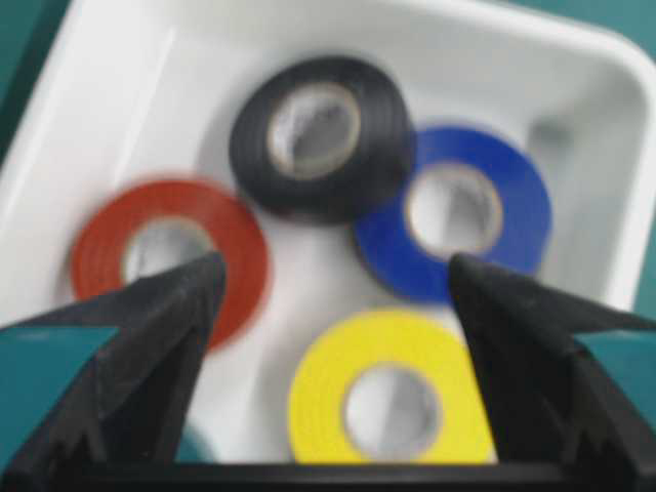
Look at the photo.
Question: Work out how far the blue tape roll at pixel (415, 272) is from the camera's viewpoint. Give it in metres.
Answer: 0.238 m

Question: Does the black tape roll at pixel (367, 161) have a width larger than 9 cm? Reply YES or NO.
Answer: NO

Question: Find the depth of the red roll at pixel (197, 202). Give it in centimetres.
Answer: 24.4 cm

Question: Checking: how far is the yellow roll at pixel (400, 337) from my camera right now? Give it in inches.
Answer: 9.2 in

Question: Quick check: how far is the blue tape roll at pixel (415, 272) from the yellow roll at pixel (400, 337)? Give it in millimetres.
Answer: 24 mm

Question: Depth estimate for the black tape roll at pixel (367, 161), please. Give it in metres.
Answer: 0.228 m

